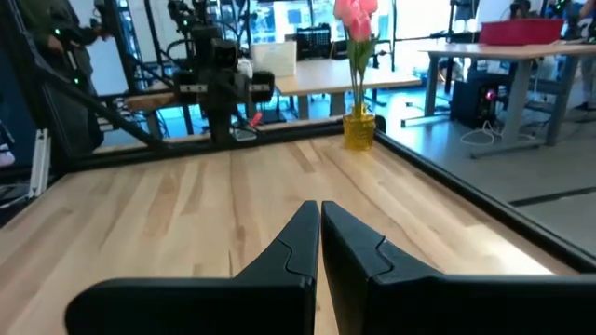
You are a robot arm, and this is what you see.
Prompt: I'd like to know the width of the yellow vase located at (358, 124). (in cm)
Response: approximately 6.9 centimeters

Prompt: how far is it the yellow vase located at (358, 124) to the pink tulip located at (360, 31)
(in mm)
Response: approximately 233 millimeters

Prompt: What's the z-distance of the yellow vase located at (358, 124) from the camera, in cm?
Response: approximately 67.9 centimeters

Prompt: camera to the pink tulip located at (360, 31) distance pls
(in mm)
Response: approximately 486 millimeters

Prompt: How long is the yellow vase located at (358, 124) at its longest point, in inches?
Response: approximately 3.9 inches

